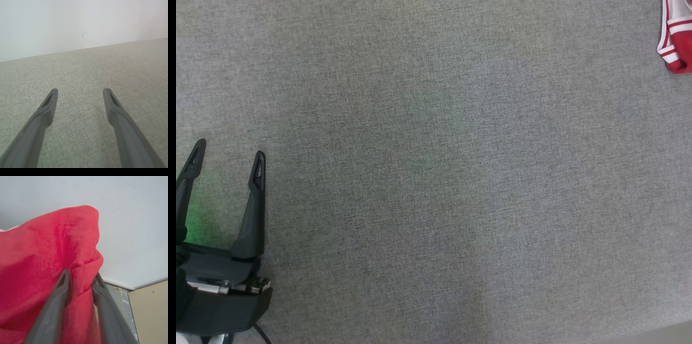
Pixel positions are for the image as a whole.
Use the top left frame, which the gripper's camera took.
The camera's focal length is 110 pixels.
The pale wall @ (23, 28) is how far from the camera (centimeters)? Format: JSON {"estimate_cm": 36.2}
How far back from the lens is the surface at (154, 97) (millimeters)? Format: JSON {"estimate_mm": 137}
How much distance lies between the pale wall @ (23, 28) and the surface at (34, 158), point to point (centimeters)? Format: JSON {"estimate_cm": 41.3}
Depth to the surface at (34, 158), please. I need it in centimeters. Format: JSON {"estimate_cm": 6.1}
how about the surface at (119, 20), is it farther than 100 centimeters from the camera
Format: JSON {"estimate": false}
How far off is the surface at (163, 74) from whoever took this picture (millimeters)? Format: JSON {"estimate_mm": 181}
